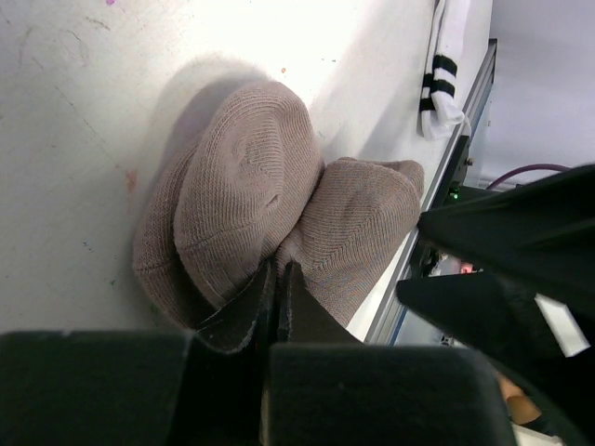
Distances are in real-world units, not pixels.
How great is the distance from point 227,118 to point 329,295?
0.085 meters

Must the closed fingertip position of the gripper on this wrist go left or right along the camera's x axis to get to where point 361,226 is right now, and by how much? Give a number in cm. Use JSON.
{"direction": "right", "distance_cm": 3.1}

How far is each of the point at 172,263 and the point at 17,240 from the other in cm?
3.7

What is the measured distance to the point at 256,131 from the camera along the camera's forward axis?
0.109 m

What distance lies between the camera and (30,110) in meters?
0.072

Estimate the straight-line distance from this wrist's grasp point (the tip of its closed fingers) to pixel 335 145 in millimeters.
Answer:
72

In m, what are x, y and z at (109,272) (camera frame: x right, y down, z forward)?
(-0.049, 0.012, 0.095)

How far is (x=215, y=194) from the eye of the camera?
0.328ft

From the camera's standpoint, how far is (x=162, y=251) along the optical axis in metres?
0.100

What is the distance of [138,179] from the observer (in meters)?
0.096

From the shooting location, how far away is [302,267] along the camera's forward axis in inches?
5.82

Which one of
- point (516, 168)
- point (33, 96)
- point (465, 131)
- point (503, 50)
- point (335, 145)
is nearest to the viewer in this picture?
point (33, 96)

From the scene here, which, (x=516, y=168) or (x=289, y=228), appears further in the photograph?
(x=516, y=168)

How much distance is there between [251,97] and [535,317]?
0.187 metres

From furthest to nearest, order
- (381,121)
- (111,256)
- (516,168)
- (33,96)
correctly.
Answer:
(516,168), (381,121), (111,256), (33,96)

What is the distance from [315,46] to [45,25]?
103mm

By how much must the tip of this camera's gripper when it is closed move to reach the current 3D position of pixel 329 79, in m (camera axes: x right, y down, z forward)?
(0.021, -0.084, 0.015)

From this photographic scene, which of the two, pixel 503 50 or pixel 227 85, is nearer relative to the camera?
pixel 227 85

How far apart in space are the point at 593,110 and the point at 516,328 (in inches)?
21.12

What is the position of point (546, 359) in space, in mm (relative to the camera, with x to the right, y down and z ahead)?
(125, 67, 180)

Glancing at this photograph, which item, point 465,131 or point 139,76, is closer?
point 139,76

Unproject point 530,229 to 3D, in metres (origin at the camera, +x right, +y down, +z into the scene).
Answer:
(0.087, 0.002, 0.134)

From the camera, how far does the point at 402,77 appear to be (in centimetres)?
24.0

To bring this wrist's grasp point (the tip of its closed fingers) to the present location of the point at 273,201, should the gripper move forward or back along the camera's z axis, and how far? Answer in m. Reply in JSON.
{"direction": "back", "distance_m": 0.028}

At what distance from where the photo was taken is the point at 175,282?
10.6cm

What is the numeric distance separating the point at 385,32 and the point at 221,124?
0.151 metres

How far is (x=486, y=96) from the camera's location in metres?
0.547
